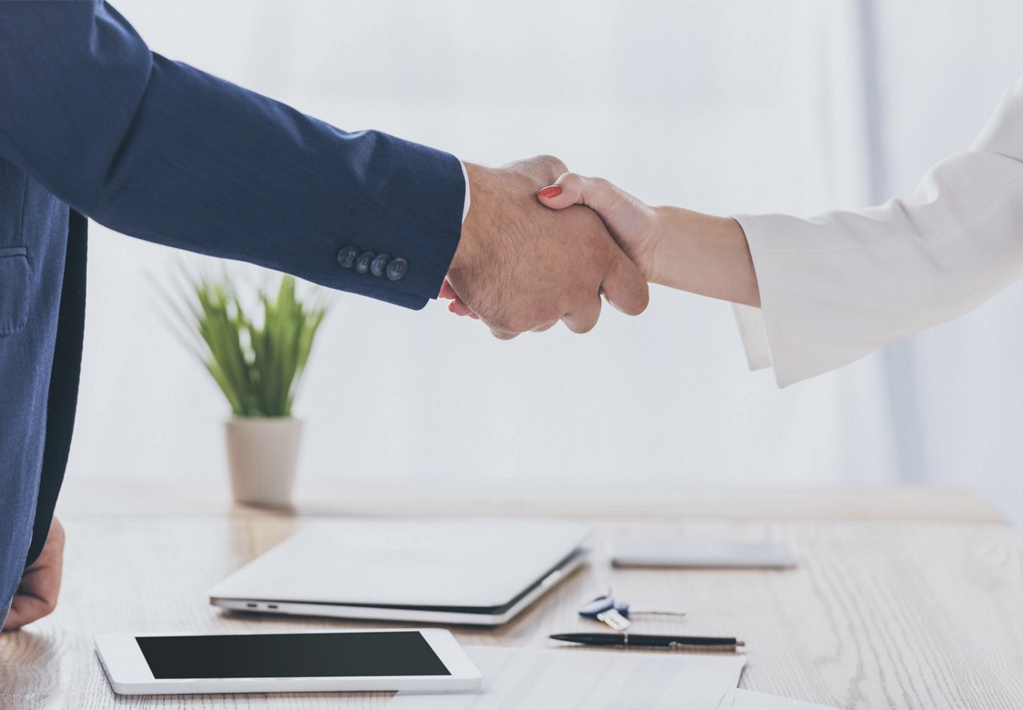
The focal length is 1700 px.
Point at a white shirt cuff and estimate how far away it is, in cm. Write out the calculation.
Location: (467, 191)
Endpoints: (463, 163), (464, 223)
Apparent size = √((464 - 463)² + (223 - 163)²) = 60 px
True size ≈ 4.4 cm
Depth = focal length × true size / apparent size = 1700 × 4.4 / 60 = 124.7 cm
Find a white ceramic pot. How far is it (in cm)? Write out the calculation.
Location: (263, 458)
Endpoints: (263, 418), (263, 505)
Apparent size = 505 - 418 = 87 px
True size ≈ 8.4 cm
Depth = focal length × true size / apparent size = 1700 × 8.4 / 87 = 164.1 cm
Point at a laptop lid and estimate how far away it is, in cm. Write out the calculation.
Location: (409, 564)
Endpoints: (210, 592), (578, 552)
Apparent size = √((578 - 210)² + (592 - 552)²) = 370 px
True size ≈ 29.0 cm
Depth = focal length × true size / apparent size = 1700 × 29.0 / 370 = 133.2 cm
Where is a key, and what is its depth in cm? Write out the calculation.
Location: (619, 612)
Endpoints: (579, 610), (684, 615)
Apparent size = √((684 - 579)² + (615 - 610)²) = 105 px
True size ≈ 7.7 cm
Depth = focal length × true size / apparent size = 1700 × 7.7 / 105 = 124.7 cm
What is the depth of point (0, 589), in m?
1.136
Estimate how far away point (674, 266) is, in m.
1.452
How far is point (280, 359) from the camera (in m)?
1.673
